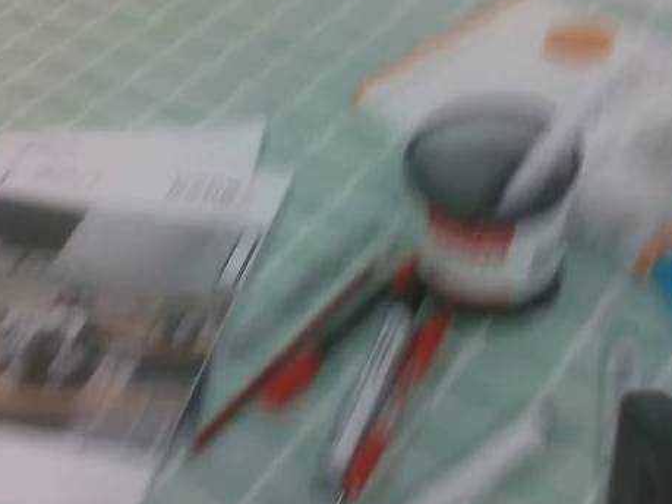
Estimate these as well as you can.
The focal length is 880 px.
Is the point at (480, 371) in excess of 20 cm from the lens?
yep
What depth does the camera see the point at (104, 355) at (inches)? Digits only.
20.2
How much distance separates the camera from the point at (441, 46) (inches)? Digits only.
27.5
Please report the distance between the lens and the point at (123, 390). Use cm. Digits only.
49.4
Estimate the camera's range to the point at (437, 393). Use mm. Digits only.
471
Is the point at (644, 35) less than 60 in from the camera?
yep
